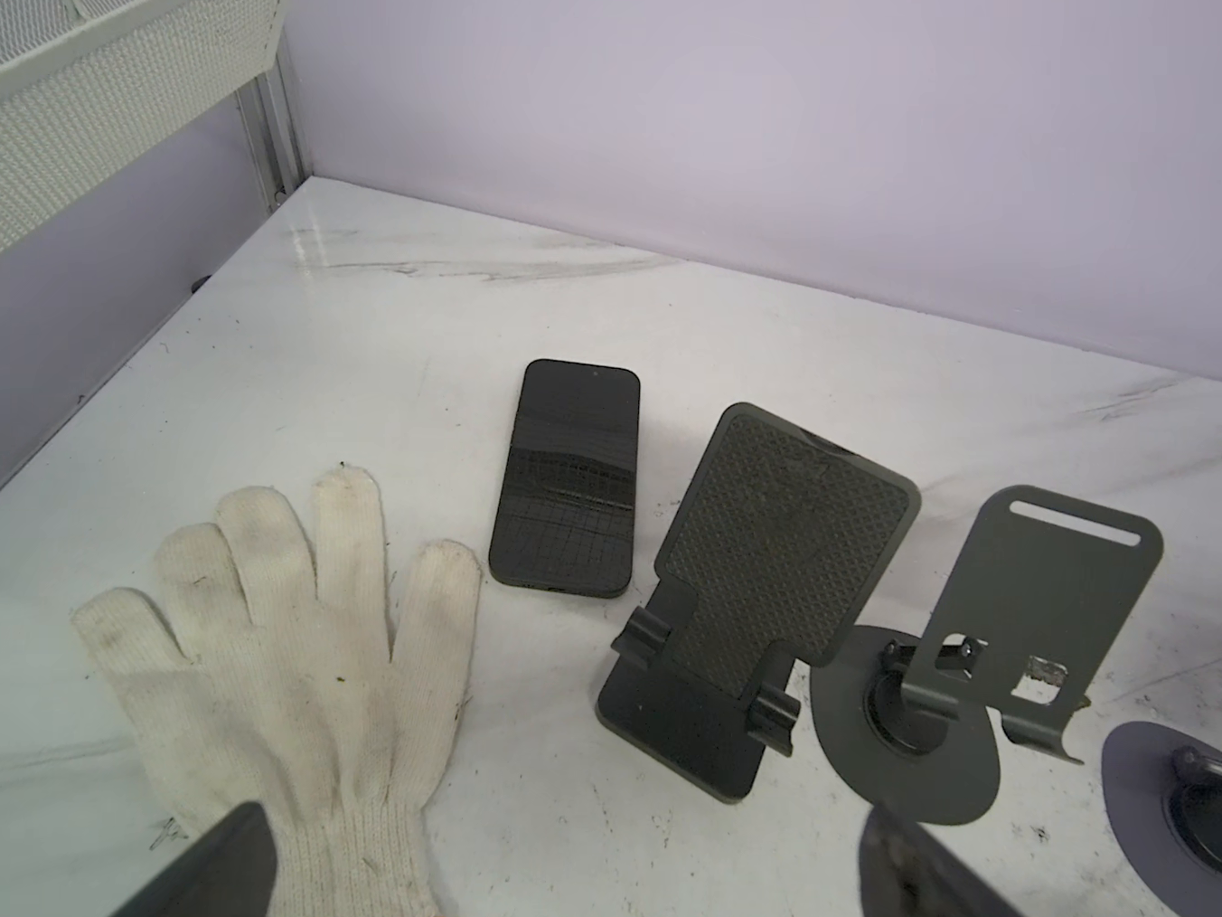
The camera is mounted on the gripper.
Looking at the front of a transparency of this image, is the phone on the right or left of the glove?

Right.

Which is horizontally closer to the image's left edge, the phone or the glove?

The glove.

